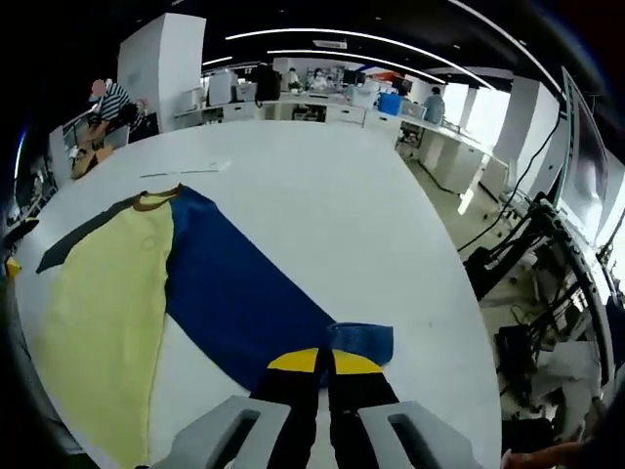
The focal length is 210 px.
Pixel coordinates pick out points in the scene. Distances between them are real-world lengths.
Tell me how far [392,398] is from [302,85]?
5871mm

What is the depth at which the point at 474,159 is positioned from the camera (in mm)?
1930

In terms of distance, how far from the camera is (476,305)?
0.629 ft

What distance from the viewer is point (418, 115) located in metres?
2.27

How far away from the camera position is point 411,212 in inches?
12.22

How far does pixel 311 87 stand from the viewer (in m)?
4.09

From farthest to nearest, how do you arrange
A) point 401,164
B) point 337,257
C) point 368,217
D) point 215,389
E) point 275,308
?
point 401,164
point 368,217
point 337,257
point 275,308
point 215,389

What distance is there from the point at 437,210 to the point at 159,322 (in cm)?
232.7

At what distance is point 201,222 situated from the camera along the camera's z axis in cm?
25.3

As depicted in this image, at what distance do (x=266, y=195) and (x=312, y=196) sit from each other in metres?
0.08

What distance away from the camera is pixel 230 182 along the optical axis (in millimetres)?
359

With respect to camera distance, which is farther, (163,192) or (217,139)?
(217,139)

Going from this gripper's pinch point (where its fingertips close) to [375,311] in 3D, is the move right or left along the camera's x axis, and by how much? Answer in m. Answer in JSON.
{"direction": "right", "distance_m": 0.039}

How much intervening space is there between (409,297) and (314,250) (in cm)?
11.6

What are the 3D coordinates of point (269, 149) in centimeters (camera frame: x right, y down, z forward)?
(-14.1, -28.1, 50.1)

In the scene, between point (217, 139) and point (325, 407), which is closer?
point (325, 407)

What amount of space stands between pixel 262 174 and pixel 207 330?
0.32 m

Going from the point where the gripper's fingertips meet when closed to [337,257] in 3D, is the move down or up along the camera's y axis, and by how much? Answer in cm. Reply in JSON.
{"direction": "up", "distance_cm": 5.0}

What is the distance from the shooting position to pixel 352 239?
0.821 ft

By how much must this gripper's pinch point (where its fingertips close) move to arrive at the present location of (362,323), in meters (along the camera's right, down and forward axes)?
(0.025, 0.007, 0.043)

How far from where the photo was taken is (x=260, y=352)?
0.15 metres

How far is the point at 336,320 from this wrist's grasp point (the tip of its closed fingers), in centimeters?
4.8

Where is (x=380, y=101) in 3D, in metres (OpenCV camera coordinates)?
(0.678, -1.732, 1.835)

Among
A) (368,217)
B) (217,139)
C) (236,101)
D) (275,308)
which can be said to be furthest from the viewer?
(236,101)

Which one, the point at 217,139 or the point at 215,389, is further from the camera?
the point at 217,139

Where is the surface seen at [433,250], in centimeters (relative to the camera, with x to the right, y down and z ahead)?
(14.7, -0.3, 24.4)

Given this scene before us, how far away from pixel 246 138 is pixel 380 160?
43.2cm
